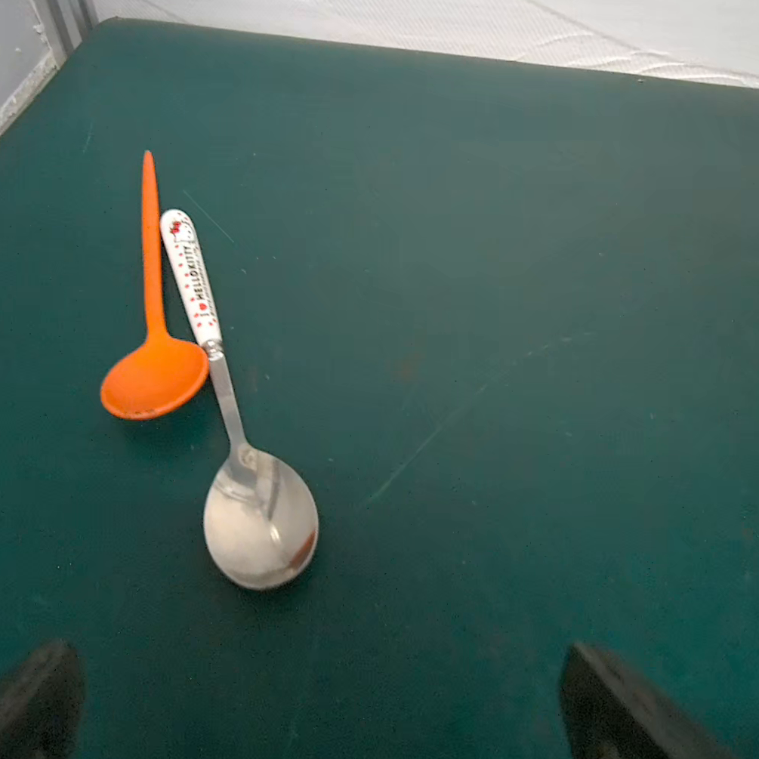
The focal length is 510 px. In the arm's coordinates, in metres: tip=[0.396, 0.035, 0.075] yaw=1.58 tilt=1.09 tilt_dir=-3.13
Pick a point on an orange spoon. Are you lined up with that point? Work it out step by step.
Orange spoon: at (153, 325)
Where the gripper would land if lowered straight down: (325, 711)
Offset right in the picture ~ -0.072 m
Offset up in the picture ~ 0.132 m
Picture right, in the arm's axes = (cos(yaw), sin(yaw)) = (cos(1.58), sin(1.58)) = (-0.009, 1.000)
Picture up, in the arm's axes = (-sin(yaw), cos(yaw)) = (-1.000, -0.009)
Move = offset right * picture right + offset up * picture up = -0.072 * (-0.009, 1.000) + 0.132 * (-1.000, -0.009) = (-0.131, -0.073) m
Target = tip + move = (0.396, 0.035) + (-0.131, -0.073) = (0.265, -0.038) m
Length of the move = sqrt((-0.131)**2 + (-0.073)**2) = 0.150 m
Lined up (within 0.02 m)? 0.150 >= 0.02, so no
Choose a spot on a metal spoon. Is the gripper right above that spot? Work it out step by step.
Metal spoon: at (257, 514)
Where the gripper would land if lowered straight down: (325, 711)
Offset right in the picture ~ -0.020 m
Offset up in the picture ~ 0.046 m
Picture right, in the arm's axes = (cos(yaw), sin(yaw)) = (cos(1.58), sin(1.58)) = (-0.009, 1.000)
Picture up, in the arm's axes = (-sin(yaw), cos(yaw)) = (-1.000, -0.009)
Move = offset right * picture right + offset up * picture up = -0.020 * (-0.009, 1.000) + 0.046 * (-1.000, -0.009) = (-0.046, -0.020) m
Target = tip + move = (0.396, 0.035) + (-0.046, -0.020) = (0.350, 0.015) m
Length of the move = sqrt((-0.046)**2 + (-0.020)**2) = 0.050 m
Lined up (within 0.02 m)? 0.050 >= 0.02, so no
